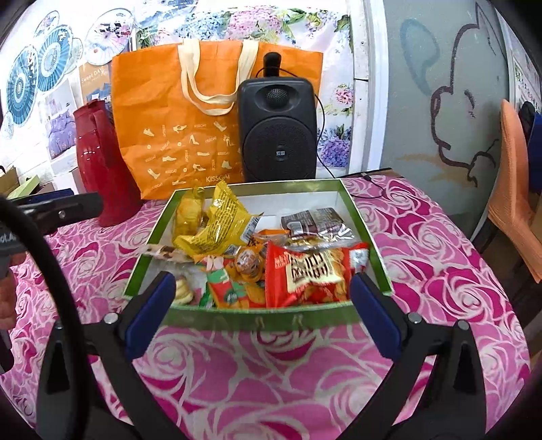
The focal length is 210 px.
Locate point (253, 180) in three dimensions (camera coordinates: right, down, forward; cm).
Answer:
(-1.3, -5.5, 34.2)

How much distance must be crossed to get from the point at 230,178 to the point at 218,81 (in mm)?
206

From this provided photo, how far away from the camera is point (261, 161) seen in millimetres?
324

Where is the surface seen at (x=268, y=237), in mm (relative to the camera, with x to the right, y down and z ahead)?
(8, 31, 267)

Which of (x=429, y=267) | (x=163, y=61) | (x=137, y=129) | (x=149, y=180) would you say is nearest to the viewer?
(x=429, y=267)

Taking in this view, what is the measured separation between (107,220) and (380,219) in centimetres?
57.9

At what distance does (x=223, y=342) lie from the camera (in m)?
0.196

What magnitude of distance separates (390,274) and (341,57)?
17.04 inches

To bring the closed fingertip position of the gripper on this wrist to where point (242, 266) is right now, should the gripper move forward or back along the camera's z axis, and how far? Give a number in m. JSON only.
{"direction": "forward", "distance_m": 0.092}

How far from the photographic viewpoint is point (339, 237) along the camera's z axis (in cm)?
24.8

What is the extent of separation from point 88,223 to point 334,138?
0.655 m

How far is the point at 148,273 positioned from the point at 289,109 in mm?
302

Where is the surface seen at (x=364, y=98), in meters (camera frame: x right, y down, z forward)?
(0.235, -0.263, 0.384)

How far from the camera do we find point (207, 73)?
0.314 meters

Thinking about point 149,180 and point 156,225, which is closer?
point 156,225

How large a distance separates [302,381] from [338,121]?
486 mm

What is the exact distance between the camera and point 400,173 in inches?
19.06

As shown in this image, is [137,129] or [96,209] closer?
[96,209]

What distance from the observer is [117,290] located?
24.9cm

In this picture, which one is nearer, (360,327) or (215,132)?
(360,327)

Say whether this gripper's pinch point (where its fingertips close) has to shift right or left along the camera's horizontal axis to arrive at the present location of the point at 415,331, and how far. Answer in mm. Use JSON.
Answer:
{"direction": "right", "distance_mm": 57}

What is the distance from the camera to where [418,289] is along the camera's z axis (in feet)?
0.696

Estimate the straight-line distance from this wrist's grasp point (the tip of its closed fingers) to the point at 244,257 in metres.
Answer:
0.097

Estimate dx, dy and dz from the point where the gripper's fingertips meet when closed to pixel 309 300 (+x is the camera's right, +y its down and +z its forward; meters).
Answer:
(0.044, 0.046, 0.051)

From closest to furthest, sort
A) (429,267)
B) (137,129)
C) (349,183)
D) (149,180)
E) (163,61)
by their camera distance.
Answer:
(429,267), (163,61), (137,129), (149,180), (349,183)

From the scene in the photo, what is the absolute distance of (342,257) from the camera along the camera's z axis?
8.62 inches

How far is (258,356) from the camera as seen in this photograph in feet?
0.588
